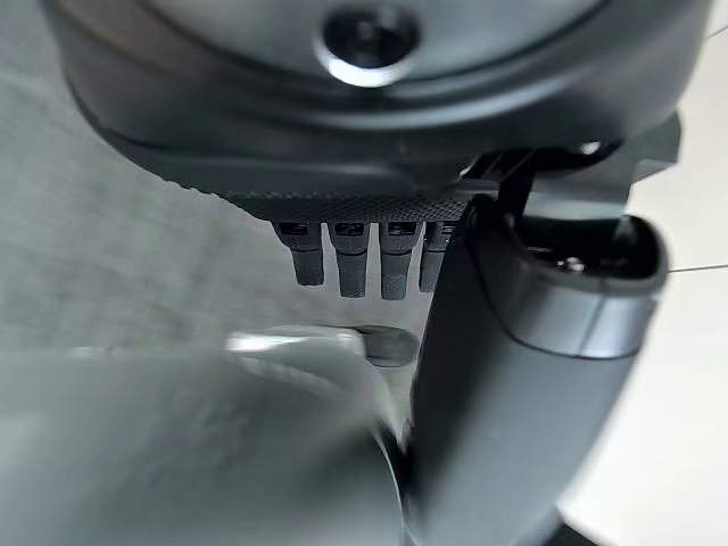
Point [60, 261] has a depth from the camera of 48.2 centimeters.
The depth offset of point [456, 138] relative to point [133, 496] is -3.8 centimeters.
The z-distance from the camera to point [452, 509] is 8.3 centimeters.
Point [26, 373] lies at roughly 9.7 centimeters from the camera.
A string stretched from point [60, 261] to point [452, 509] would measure 62.0 centimeters.
